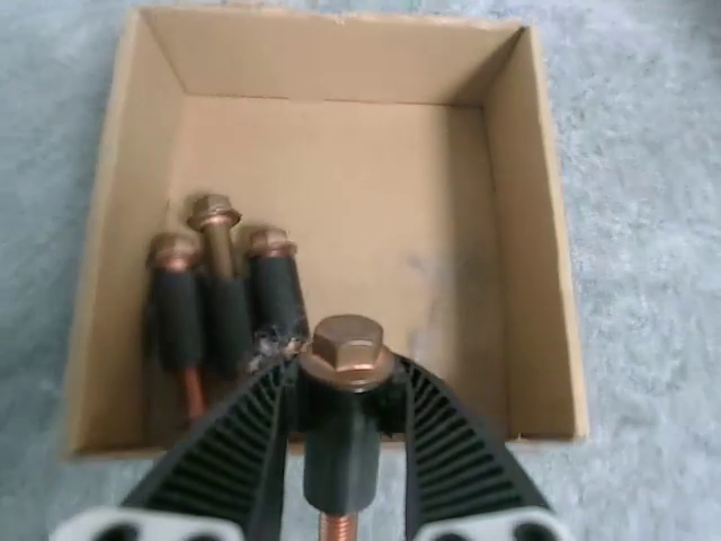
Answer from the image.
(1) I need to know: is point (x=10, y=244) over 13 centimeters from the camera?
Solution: Yes.
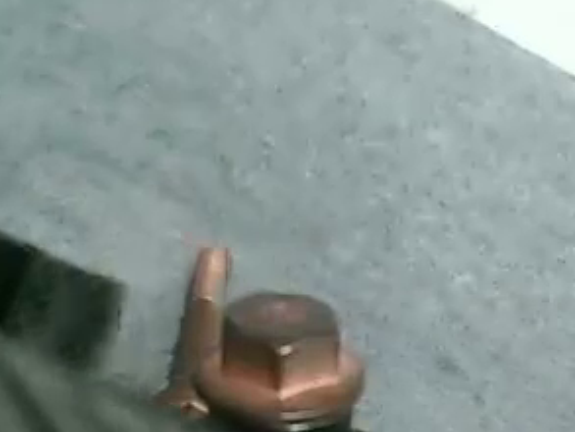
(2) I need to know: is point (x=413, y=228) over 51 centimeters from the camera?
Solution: No.
